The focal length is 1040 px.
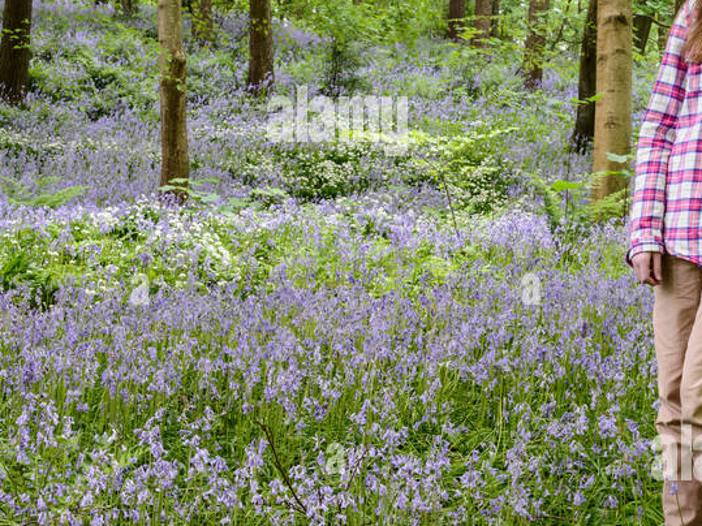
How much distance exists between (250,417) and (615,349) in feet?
7.25

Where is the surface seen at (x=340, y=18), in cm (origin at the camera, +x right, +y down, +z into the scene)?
(-22, -518, 2163)

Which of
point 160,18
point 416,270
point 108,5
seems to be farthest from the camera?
point 108,5

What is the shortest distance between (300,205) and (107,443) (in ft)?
22.8

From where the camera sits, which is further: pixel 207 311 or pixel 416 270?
pixel 416 270

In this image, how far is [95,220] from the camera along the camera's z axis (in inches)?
351

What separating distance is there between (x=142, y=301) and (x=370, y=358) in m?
1.86

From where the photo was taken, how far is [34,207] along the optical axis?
33.6 feet

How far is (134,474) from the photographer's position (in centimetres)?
402

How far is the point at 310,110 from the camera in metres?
17.6

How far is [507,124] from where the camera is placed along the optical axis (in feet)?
52.6

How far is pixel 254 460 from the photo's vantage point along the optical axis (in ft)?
13.5

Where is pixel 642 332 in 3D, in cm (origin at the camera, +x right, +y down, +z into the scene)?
(172, 40, 618)

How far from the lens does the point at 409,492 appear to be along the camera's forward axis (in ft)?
13.1

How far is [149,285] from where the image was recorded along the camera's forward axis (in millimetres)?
7067

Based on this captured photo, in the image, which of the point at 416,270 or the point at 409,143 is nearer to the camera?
the point at 416,270

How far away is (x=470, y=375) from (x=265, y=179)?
7.51 m

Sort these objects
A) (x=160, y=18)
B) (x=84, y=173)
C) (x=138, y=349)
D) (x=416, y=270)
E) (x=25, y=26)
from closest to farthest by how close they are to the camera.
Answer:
(x=138, y=349)
(x=416, y=270)
(x=160, y=18)
(x=84, y=173)
(x=25, y=26)

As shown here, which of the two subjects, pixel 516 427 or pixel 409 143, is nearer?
pixel 516 427

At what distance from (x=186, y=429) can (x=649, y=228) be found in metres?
2.26

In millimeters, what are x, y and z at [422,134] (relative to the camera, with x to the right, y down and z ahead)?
(867, -1563, 12506)

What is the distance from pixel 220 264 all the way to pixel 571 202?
15.1ft

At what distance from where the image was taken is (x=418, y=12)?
26484mm
